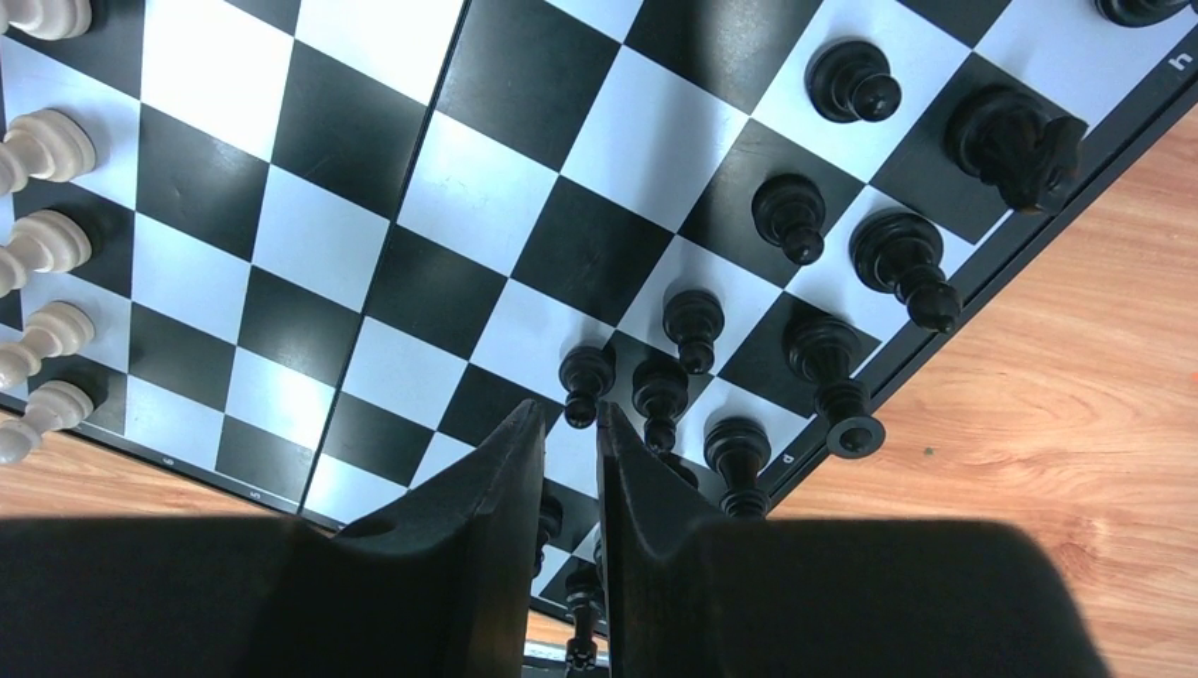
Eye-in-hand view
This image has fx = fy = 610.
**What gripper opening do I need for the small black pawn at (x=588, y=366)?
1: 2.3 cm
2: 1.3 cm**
2

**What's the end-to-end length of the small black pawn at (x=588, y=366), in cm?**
2.2 cm

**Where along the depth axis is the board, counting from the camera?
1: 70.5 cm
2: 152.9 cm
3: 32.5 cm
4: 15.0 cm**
4

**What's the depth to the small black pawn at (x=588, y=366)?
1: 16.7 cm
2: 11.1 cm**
1

